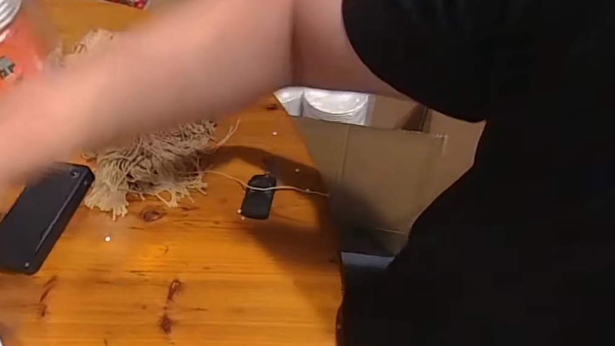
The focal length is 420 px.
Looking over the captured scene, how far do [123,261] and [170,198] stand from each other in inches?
3.93

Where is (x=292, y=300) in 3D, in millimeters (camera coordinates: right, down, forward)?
(-17, 140, 460)

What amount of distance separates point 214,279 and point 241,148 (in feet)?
0.653

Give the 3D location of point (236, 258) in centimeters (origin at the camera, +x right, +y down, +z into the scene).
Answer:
(-8.4, 10.1, 49.1)

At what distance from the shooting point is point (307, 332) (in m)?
0.440

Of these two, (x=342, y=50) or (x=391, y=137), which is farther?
(x=391, y=137)

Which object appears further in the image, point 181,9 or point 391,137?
point 391,137

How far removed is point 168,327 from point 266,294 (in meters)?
0.112

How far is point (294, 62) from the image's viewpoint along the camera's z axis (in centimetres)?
37.8

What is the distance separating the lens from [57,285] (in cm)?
45.8

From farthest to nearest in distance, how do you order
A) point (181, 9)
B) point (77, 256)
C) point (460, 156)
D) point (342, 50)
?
point (460, 156) → point (77, 256) → point (342, 50) → point (181, 9)

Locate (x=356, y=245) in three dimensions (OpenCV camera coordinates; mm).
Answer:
(101, 152, 898)

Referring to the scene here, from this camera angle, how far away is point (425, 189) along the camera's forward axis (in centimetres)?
77.9

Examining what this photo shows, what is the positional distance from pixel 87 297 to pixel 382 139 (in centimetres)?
51.2

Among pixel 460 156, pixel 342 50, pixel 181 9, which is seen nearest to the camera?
pixel 181 9

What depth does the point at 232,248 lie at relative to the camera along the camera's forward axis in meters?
0.500

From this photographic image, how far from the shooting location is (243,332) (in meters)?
0.436

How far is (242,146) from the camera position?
600mm

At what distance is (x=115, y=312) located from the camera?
445mm

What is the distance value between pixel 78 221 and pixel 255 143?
25.9 centimetres

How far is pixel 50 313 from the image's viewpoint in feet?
1.434

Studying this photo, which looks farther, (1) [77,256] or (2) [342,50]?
(1) [77,256]

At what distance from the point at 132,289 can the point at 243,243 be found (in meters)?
0.138
